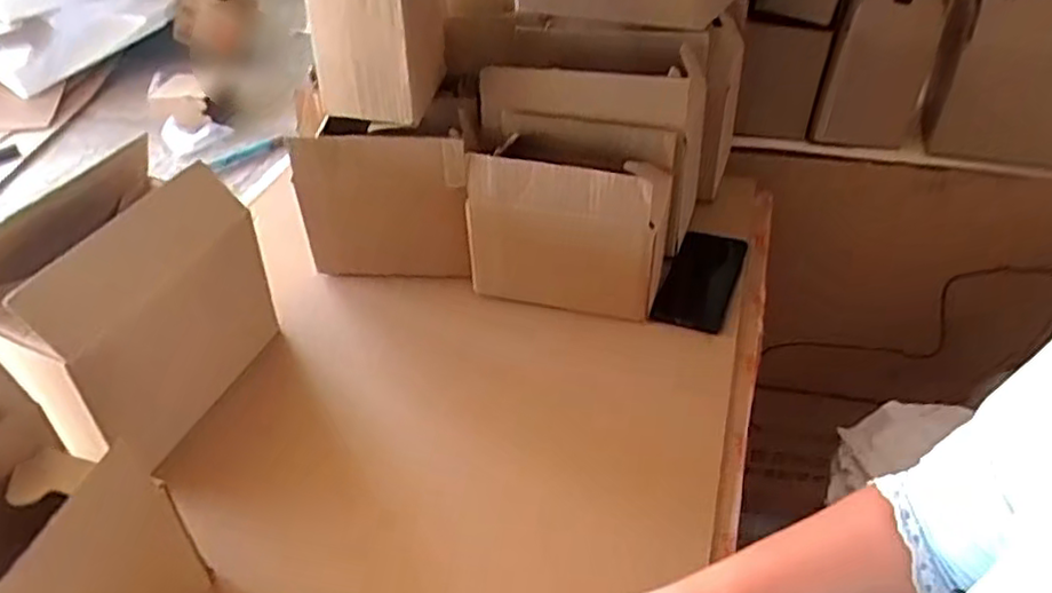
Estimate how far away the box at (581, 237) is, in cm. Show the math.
Endpoints: (467, 236), (666, 236)
Physical size ≈ 21.7 cm
Apparent size = 666 − 467 = 199 px
Focal length ≈ 740 px
Distance = focal length × physical size / apparent size = 740 × 21.7 / 199 = 80.7 cm
